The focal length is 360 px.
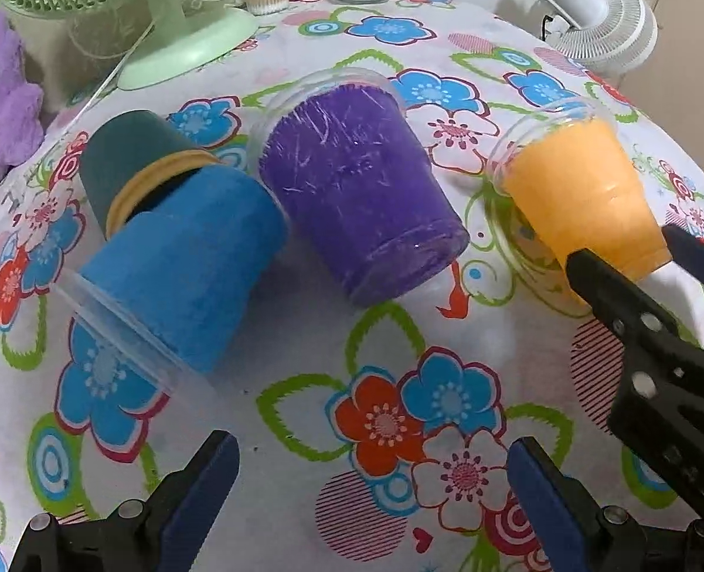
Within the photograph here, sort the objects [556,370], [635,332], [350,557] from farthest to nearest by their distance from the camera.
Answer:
1. [556,370]
2. [350,557]
3. [635,332]

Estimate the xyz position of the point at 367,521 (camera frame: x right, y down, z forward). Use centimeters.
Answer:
(0.5, 8.9, 11.5)

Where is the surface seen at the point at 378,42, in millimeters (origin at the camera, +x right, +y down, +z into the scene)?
(21, -231, 282)

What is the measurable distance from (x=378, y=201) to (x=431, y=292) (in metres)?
0.058

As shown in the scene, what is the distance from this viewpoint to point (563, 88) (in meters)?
0.250

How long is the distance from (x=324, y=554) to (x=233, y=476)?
0.164 feet

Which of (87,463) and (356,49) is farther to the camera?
(356,49)

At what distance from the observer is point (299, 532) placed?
114 millimetres

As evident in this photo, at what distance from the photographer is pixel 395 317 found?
153 mm

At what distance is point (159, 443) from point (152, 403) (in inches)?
0.74

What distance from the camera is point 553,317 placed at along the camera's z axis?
5.90 inches

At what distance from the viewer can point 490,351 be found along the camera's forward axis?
0.473ft

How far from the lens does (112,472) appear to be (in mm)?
125

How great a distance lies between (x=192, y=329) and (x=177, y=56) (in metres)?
0.334

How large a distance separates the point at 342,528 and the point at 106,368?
0.137 metres

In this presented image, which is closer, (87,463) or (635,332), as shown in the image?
(635,332)

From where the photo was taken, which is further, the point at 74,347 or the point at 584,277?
the point at 74,347

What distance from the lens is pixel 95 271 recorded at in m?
0.093

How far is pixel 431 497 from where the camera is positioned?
0.118m

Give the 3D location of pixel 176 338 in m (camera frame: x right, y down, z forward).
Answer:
(-0.053, 0.014, 0.098)

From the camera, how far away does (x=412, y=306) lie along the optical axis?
15.5cm

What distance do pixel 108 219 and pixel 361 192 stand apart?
0.351 ft

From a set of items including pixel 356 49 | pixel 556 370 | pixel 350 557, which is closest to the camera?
pixel 350 557
